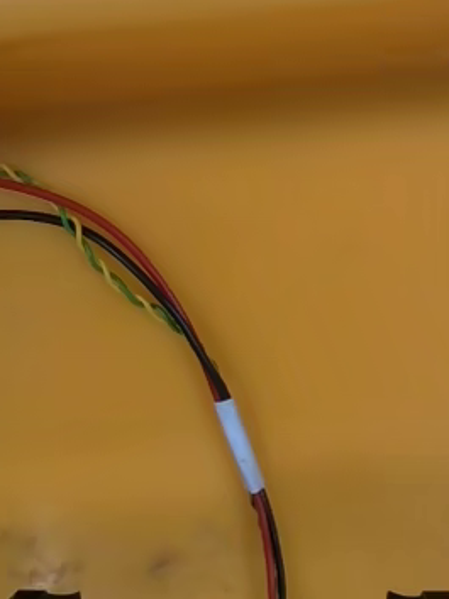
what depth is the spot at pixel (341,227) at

~13.9 cm

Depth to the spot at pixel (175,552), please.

~16.1 cm

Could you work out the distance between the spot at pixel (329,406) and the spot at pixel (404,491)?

~2.8 cm

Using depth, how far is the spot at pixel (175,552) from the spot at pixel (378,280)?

~8.1 cm

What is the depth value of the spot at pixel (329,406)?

~15.1 cm

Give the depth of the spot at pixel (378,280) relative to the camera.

~14.2 cm

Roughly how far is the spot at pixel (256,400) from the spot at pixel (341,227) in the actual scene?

~4.3 cm

